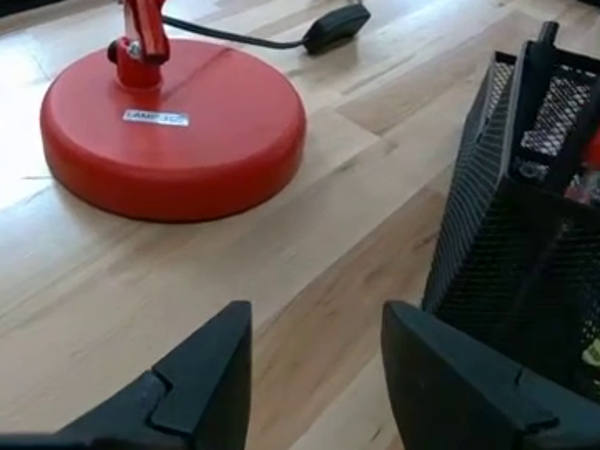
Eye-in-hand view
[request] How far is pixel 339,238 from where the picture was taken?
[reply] approximately 28.0 cm
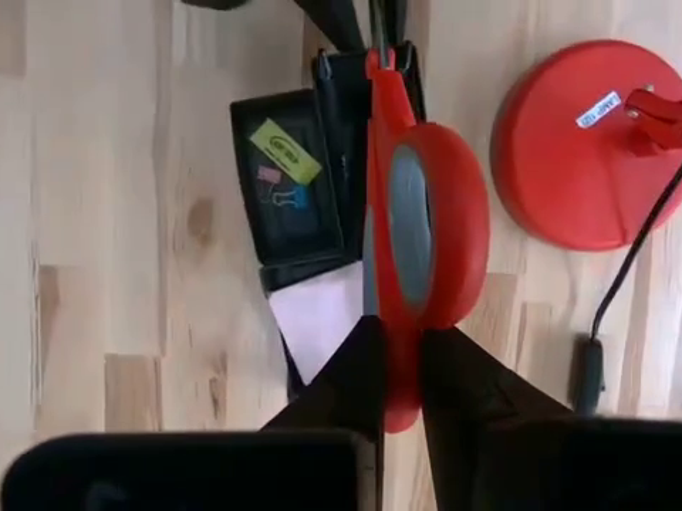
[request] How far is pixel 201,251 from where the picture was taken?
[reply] approximately 33.0 cm
